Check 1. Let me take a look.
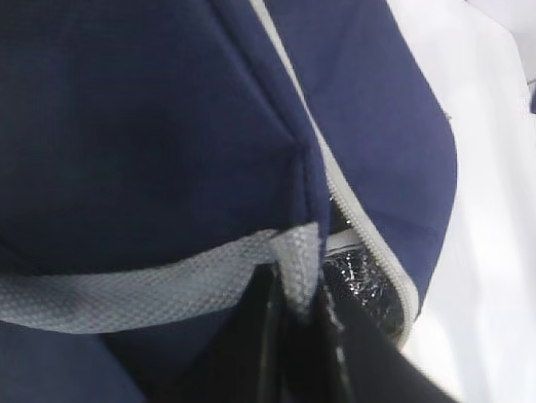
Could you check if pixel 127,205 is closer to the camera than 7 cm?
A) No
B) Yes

A

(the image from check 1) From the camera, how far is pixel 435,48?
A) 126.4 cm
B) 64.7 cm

B

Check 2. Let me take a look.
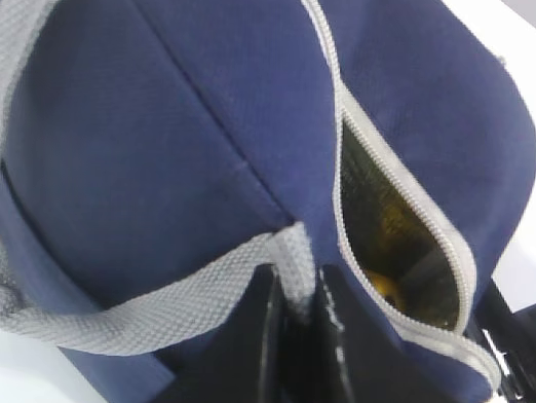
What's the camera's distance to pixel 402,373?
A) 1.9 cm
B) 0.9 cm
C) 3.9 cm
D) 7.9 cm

D

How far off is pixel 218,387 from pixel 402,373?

2.8 cm.

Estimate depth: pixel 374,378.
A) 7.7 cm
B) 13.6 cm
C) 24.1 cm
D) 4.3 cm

A

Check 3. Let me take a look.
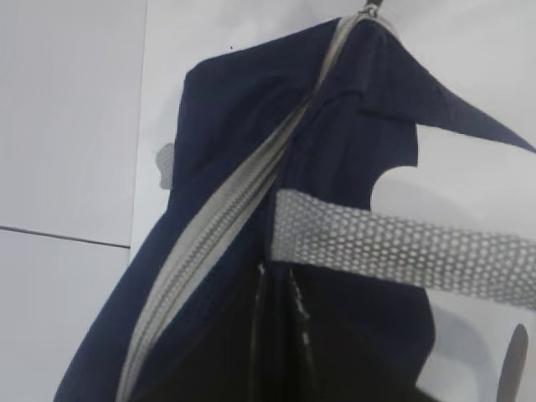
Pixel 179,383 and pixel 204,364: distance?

0.7 cm.

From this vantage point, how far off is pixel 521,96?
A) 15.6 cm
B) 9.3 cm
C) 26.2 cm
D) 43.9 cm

C

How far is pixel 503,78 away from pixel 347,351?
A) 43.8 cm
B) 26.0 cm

B

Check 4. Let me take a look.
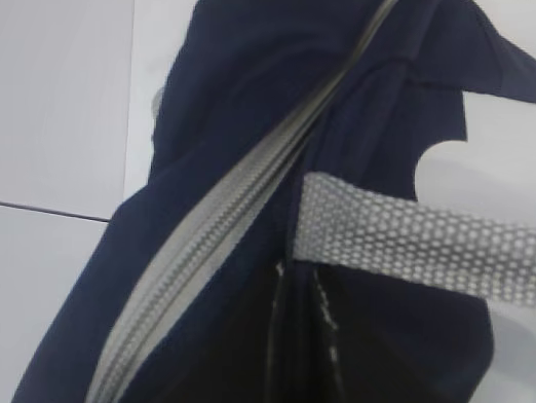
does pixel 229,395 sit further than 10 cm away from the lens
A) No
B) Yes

A

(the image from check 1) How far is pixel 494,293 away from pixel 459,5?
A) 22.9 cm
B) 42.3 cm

B

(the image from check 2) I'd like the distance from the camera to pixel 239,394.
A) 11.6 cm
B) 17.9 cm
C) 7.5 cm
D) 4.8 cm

C

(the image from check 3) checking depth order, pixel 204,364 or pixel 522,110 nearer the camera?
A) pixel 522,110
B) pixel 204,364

B

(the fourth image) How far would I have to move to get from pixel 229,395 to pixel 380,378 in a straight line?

2.2 cm.

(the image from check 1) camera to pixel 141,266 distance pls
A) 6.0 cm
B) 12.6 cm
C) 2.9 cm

B

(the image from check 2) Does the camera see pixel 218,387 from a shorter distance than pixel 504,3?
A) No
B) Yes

B

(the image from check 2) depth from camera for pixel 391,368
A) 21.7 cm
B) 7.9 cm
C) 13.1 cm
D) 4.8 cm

B

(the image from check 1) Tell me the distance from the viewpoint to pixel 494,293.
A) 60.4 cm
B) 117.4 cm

A

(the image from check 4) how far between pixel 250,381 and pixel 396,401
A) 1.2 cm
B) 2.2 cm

B

